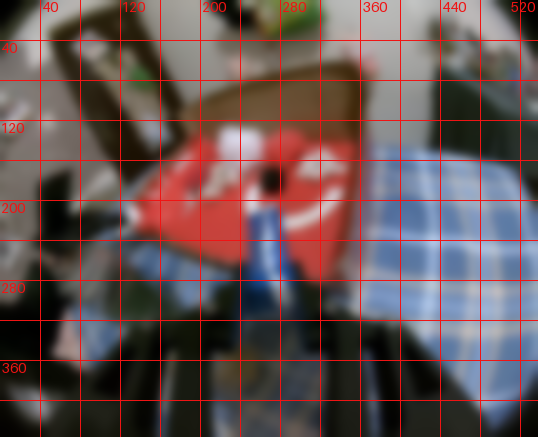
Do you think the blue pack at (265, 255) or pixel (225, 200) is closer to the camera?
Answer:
The blue pack at (265, 255).
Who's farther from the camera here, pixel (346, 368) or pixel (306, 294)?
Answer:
Pixel (306, 294).
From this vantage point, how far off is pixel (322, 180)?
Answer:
27.5 centimeters.
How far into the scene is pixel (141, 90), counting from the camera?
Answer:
111.6 centimeters.
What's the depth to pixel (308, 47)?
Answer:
86.3 centimeters.
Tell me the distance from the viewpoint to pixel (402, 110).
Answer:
89.0 centimeters.
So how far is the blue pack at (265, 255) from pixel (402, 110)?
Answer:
125.5 centimeters.
